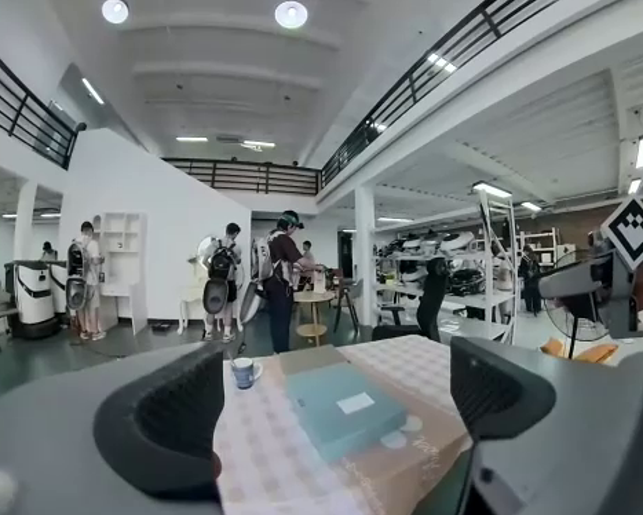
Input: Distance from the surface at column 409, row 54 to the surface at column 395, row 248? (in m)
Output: Approx. 4.27 meters.
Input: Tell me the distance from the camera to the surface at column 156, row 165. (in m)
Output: Approx. 3.01 meters.
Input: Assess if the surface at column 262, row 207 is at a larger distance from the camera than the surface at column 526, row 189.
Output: Yes.
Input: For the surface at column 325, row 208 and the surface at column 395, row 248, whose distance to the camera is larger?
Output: The surface at column 325, row 208.
